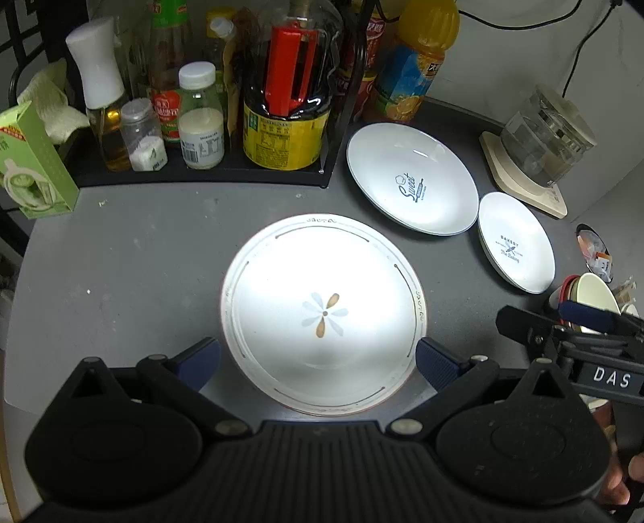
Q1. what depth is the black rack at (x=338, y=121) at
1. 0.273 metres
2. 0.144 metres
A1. 1

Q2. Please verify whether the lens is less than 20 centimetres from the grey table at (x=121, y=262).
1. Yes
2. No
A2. 2

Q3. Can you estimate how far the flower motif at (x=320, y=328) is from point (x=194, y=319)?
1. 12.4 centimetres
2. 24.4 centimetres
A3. 1

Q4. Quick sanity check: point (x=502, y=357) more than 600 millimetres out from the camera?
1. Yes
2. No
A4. 2

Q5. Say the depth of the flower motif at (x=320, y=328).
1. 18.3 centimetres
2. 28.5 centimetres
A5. 2

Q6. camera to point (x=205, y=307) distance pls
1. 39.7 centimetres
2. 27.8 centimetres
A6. 2

